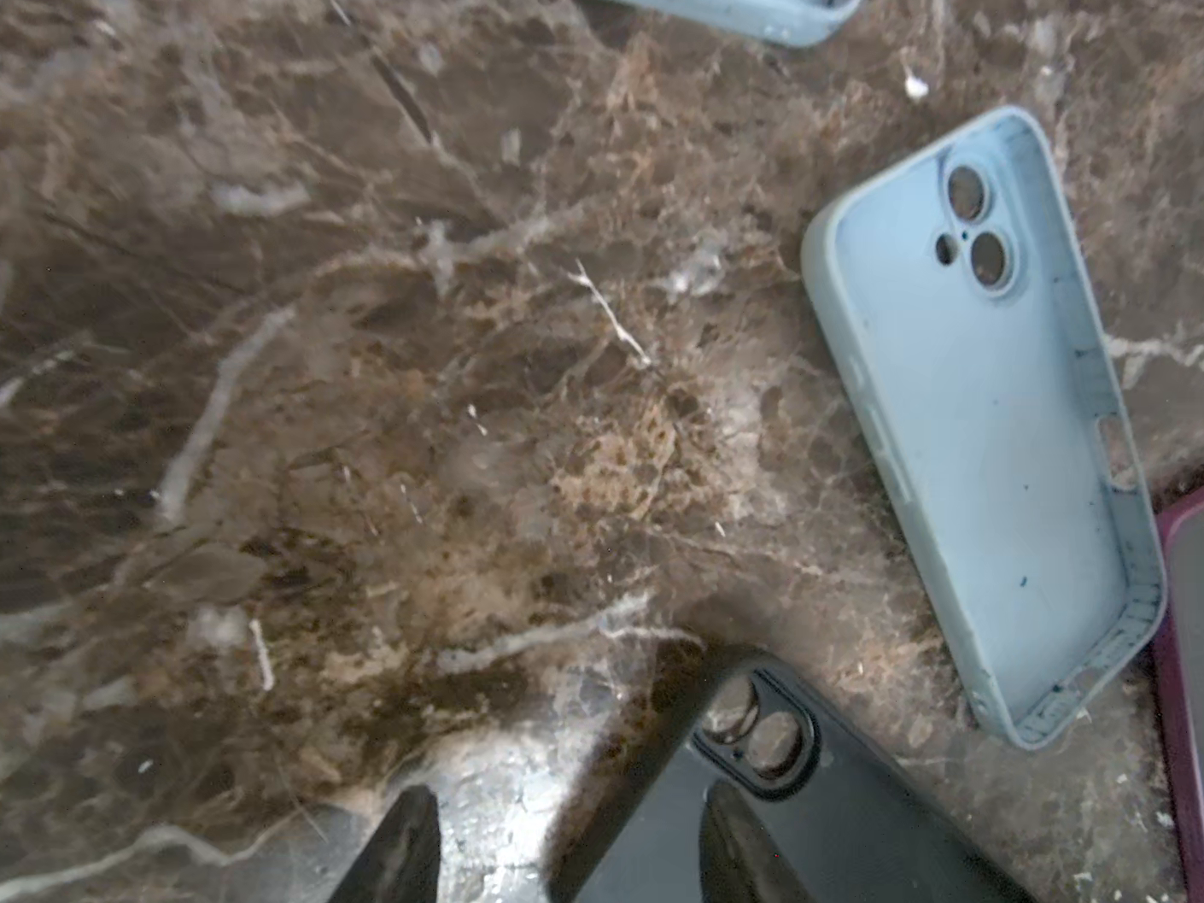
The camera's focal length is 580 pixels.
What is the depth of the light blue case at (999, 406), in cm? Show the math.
Actual size ≈ 15.0 cm
Edge pixels: (906, 160), (1104, 683)
Size in pixels = √((1104 - 906)² + (683 - 160)²) = 559 px
Depth = focal length · actual size / size in pixels = 580 · 15.0 / 559 = 15.6 cm
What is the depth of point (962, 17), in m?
0.152
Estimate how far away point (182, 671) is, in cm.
10.2
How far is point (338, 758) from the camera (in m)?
0.111
